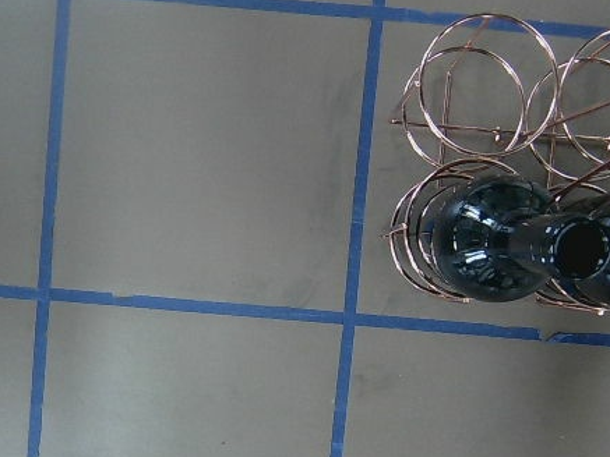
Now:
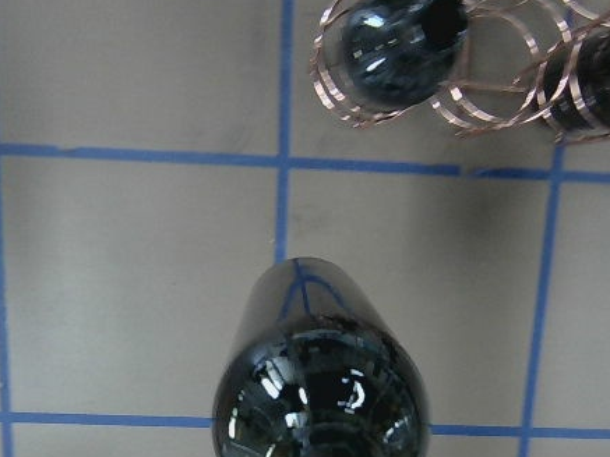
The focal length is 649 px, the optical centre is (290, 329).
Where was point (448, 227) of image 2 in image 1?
[525, 394]
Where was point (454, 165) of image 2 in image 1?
[532, 328]
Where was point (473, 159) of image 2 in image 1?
[553, 323]
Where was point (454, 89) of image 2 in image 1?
hidden
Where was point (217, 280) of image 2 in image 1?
[270, 441]
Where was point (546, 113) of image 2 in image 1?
out of view
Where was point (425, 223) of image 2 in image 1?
[499, 389]
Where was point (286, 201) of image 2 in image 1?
[350, 359]
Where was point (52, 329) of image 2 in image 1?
out of view
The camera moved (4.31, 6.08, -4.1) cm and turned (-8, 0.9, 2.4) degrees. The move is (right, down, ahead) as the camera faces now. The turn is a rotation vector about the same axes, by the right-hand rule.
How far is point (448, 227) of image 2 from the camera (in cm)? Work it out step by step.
Same point in image 1: (525, 394)
Lens distortion: small
With the camera's turn undone = (525, 394) rotated by (8, -0.9, -2.4) degrees = (513, 293)
Shift in y = 293 - 227 = 66 px
Pixels from centre = 293 - 329 = -36 px
Depth = (focal length × move down - pixels from centre × move ahead) / shift = (649 × 6.08 - (-36) × (-4.1)) / 66 = (3945.92 - 147.6) / 66 = 3798.32 / 66 = 57.6 cm
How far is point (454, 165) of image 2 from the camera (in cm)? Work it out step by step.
Same point in image 1: (532, 328)
Lens distortion: small
With the camera's turn undone = (532, 328) rotated by (8, -0.9, -2.4) degrees = (521, 227)
Shift in x = 521 - 454 = 67 px
Pixels from centre = 521 - 290 = 231 px
Depth = (focal length × move right - pixels from centre × move ahead) / shift = (649 × 4.31 - 231 × (-4.1)) / 67 = (2797.19 - (-947.1)) / 67 = 3744.29 / 67 = 55.9 cm
